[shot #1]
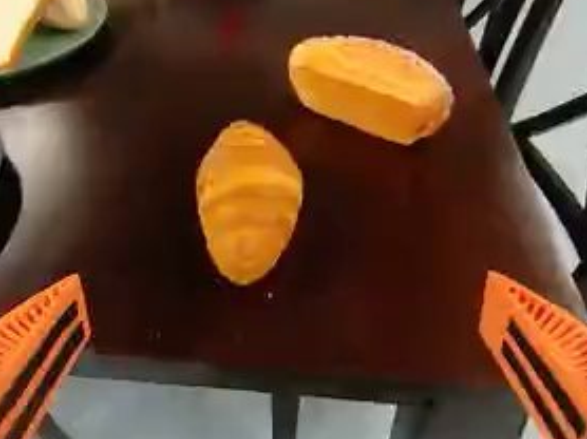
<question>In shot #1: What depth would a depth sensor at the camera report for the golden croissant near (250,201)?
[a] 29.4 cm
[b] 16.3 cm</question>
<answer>[a]</answer>
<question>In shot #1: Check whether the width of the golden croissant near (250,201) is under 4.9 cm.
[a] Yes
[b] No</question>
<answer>[b]</answer>
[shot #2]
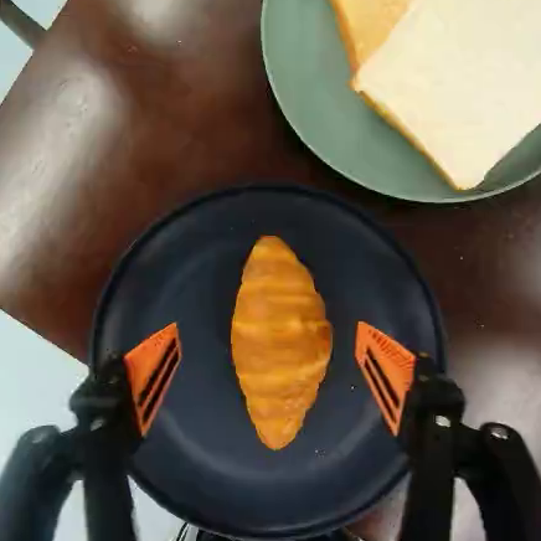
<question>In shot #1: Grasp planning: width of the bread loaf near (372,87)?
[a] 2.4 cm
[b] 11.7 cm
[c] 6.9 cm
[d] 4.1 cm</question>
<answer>[c]</answer>
